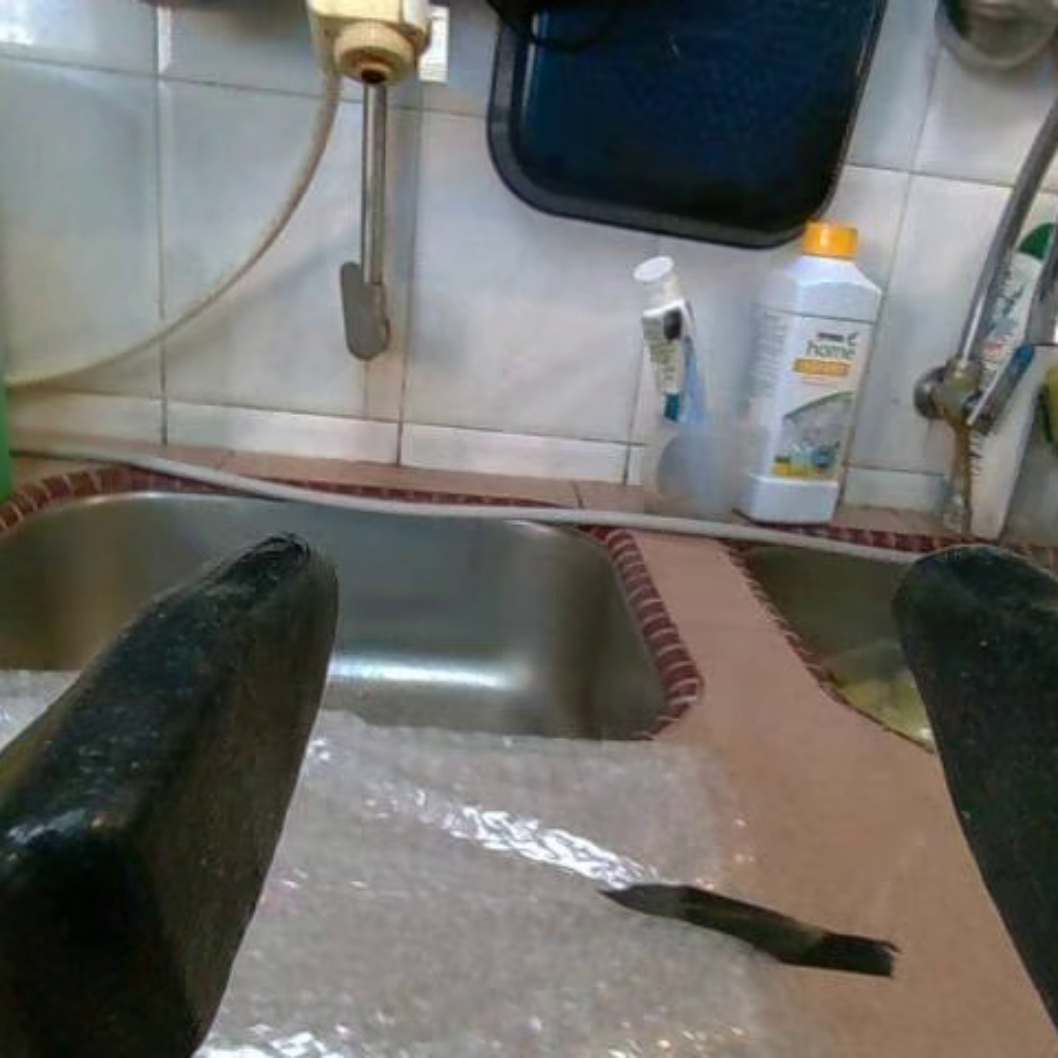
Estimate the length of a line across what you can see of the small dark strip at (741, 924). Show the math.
Actual span ≈ 8.9 cm
Edges: (615, 888), (894, 969)
Span in the image = √((894 − 615)² + (969 − 888)²) = 291 px
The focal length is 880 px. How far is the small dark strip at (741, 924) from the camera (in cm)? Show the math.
Distance from the camera = focal length × actual span ÷ span in the image = 880 × 8.9 ÷ 291 = 26.9 cm
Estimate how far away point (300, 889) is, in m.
0.249
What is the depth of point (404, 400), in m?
0.715
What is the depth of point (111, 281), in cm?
67.0
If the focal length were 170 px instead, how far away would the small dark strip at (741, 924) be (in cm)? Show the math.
Distance from the camera = focal length × actual span ÷ span in the image = 170 × 8.9 ÷ 291 = 5.2 cm
